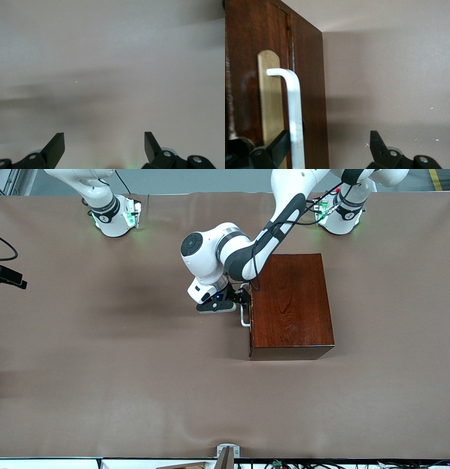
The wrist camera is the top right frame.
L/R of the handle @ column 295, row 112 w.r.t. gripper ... Left.
